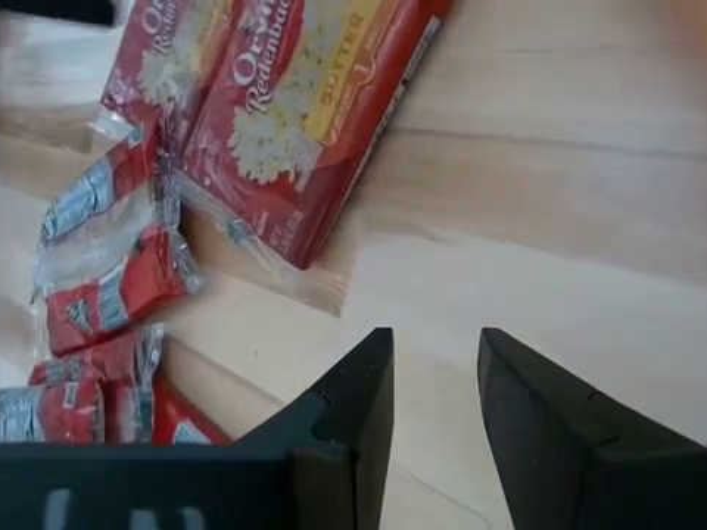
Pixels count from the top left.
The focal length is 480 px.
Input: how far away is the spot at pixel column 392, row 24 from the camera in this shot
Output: Maybe 17.2 centimetres.
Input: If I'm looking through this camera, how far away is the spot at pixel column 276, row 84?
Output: 20.4 centimetres, roughly.
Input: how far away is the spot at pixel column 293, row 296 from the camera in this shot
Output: That's 21.9 centimetres.
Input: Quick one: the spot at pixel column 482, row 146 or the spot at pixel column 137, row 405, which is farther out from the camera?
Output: It's the spot at pixel column 137, row 405.
